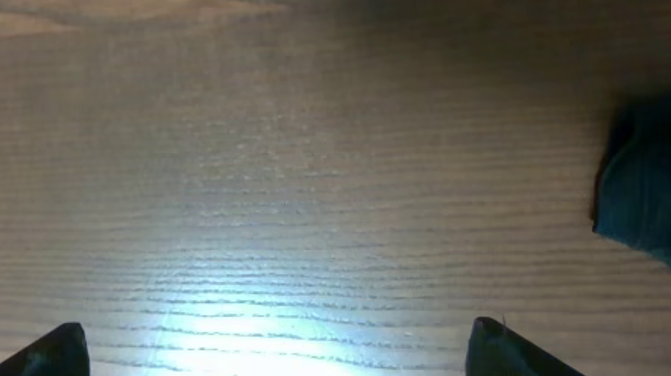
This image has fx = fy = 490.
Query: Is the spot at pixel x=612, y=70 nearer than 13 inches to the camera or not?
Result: Yes.
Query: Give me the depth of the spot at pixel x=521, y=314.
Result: Around 9.0 inches.
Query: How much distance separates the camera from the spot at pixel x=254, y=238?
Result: Around 8.9 inches.
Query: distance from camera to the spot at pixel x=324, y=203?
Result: Around 8.9 inches.
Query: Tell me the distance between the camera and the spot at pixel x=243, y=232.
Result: Around 8.9 inches.
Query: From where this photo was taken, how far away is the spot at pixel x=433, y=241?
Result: Around 8.9 inches.
